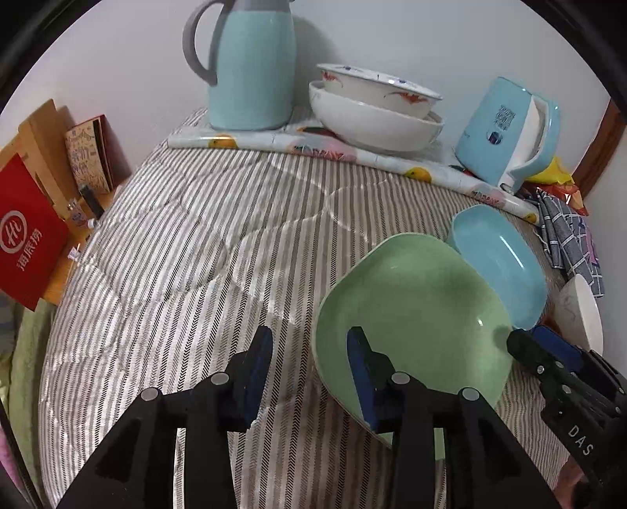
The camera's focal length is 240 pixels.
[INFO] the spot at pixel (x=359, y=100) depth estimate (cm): 22.1
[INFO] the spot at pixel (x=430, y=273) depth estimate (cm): 16.1
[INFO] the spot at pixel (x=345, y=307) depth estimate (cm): 14.7
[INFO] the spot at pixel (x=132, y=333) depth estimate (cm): 14.2
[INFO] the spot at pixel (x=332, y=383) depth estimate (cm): 11.3
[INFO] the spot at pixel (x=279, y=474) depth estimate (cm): 10.9
